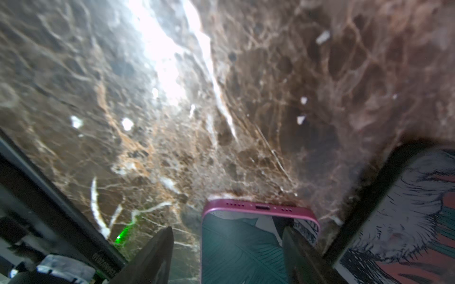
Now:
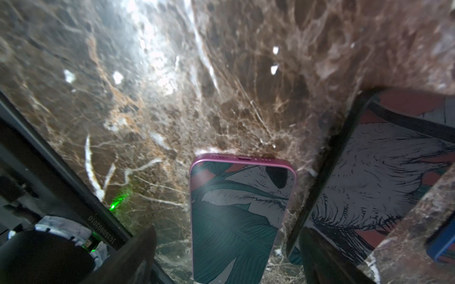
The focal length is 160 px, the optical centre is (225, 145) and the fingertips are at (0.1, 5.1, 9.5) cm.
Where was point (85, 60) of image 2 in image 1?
[93, 107]
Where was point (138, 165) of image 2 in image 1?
[146, 207]
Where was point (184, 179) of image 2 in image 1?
[195, 221]
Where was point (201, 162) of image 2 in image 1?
[215, 210]
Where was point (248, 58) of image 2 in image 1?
[272, 107]
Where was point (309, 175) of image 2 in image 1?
[333, 224]
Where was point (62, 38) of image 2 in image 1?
[70, 86]
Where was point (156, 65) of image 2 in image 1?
[169, 113]
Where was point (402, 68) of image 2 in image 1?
[452, 121]
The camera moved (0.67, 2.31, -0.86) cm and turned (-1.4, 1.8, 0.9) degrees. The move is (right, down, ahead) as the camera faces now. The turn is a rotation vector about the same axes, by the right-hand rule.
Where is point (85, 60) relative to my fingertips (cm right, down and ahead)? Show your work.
Same point in image 1: (93, 107)
Lens distortion: small
Without the rotation = (93, 107) rotated by (1.4, -1.8, -0.9) degrees = (83, 104)
Disparity in y = 104 − 60 = 44 px
Pixels from centre = 104 − 145 = -41 px
Depth = (focal length × move down − pixels from centre × move ahead) / disparity = (160 × 2.31 − (-41) × (-0.86)) / 44 = (369.6 − 35.26) / 44 = 334.34 / 44 = 7.6 cm
Right of the camera ≈ -6.7 cm
Down from the camera ≈ -3.8 cm
From the fingertips = (right, down, depth) − fingertips = (-6.7, -3.8, 7.6) − (0.1, 5.1, 9.5) = (-6.8, -8.9, -1.9) cm
Is that point where the fingertips would close? no
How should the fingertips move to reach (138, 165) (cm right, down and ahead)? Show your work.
Same point in image 1: (146, 207)
Lens distortion: small
Without the rotation = (146, 207) rotated by (1.4, -1.8, -0.9) degrees = (141, 205)
Disparity in y = 205 − 165 = 40 px
Pixels from centre = 205 − 145 = 60 px
Depth = (focal length × move down − pixels from centre × move ahead) / disparity = (160 × 2.31 − 60 × (-0.86)) / 40 = (369.6 − (-51.6)) / 40 = 421.2 / 40 = 10.5 cm
Right of the camera = (x − centre x) × depth / focal length = (138 − 225) × 10.5 / 160 = -5.7 cm
Down from the camera = (y − centre y) × depth / focal length = (165 − 145) × 10.5 / 160 = 1.3 cm
From the fingertips = (right, down, depth) − fingertips = (-5.7, 1.3, 10.5) − (0.1, 5.1, 9.5) = (-5.8, -3.8, 1.0) cm
Is that point where the fingertips would close? no
